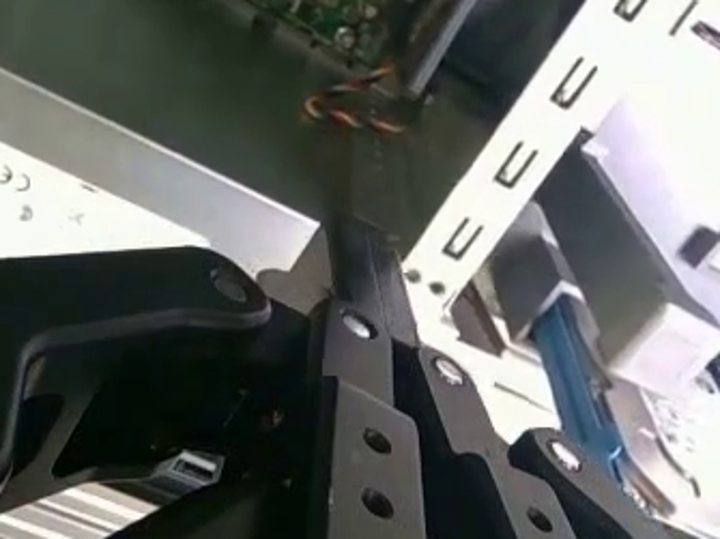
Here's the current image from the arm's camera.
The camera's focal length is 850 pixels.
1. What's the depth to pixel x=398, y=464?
8.9 centimeters or so.
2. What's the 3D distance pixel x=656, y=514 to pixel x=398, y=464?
About 22.2 centimeters.
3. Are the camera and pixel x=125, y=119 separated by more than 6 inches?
Yep
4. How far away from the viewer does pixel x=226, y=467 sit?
10.8 centimeters.
